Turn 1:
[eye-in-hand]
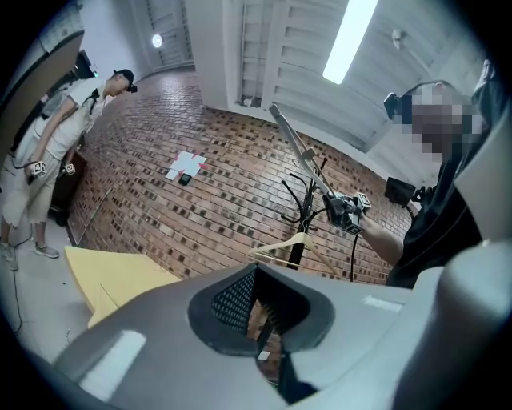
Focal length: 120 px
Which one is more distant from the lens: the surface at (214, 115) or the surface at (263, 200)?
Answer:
surface at (214, 115)
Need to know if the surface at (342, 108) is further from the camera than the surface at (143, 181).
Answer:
Yes
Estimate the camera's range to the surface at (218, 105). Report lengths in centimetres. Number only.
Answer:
125.9
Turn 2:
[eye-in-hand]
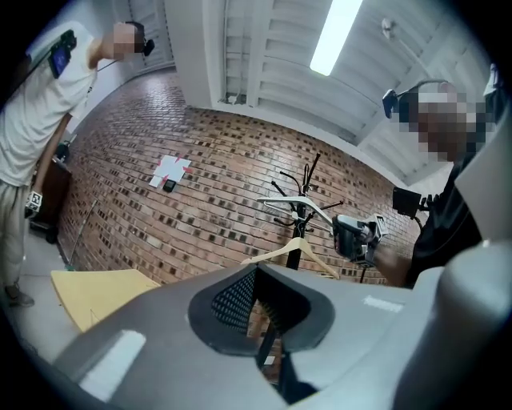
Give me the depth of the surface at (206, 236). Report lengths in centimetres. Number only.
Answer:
74.0
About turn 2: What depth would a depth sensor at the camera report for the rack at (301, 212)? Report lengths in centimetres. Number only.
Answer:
59.0
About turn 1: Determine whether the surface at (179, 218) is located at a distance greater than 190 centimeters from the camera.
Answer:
No
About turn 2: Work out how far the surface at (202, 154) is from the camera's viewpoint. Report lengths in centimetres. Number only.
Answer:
93.7
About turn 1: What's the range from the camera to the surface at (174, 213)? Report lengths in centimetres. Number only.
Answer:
81.8
